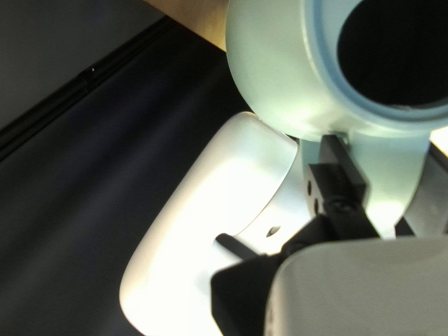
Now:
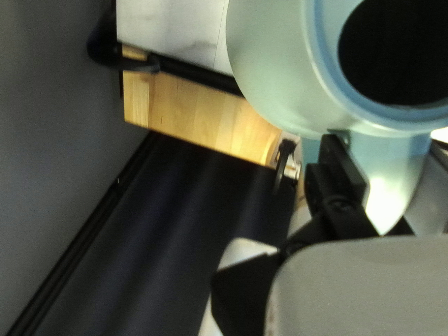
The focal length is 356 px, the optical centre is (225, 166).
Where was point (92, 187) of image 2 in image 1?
[59, 59]
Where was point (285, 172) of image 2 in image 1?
hidden
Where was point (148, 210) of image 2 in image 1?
[121, 112]
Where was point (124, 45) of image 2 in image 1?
out of view
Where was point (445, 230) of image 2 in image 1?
on the gripper
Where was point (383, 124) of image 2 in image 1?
moved
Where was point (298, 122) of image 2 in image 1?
moved
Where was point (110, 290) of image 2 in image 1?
[54, 184]
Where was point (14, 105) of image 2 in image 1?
out of view
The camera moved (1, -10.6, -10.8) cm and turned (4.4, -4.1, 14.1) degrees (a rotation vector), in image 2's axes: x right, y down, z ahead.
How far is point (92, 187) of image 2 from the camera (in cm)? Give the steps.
Match in image 1: (59, 59)
Lens distortion: small
Without the rotation = (59, 59) rotated by (-4.4, 4.1, -14.1) degrees = (75, 129)
Parallax in y = 129 - 187 = -58 px
Pixels from centre = 129 - 166 = -37 px
Depth = (focal length * move down - pixels from centre * move ahead) / parallax = (356 * (-10.6) - (-37) * (-10.8)) / (-58) = (-3773.6 - 399.6) / (-58) = -4173.2 / (-58) = 72.0 cm
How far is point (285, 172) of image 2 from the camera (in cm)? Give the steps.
Match in image 1: hidden, so can't triangulate
Estimated depth ≈ 63.8 cm
